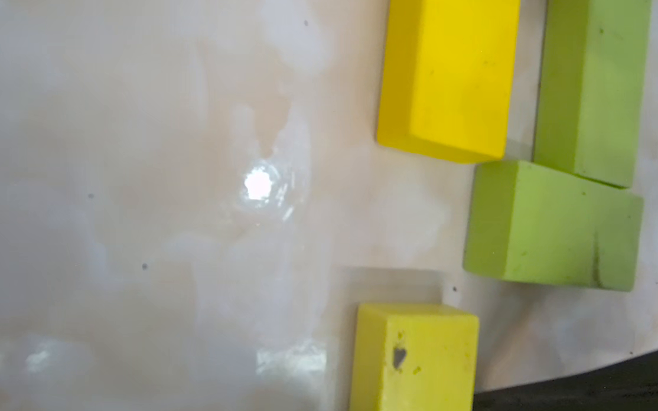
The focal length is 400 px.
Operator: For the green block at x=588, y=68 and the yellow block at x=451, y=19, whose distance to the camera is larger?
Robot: the green block
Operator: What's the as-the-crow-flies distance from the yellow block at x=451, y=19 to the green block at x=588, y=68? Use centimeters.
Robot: 5 centimeters
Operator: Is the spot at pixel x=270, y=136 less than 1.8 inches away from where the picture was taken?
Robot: no
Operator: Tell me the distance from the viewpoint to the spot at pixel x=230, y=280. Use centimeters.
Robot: 9 centimeters
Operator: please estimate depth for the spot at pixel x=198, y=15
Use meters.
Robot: 0.08 meters
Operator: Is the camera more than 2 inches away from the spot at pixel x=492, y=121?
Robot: yes
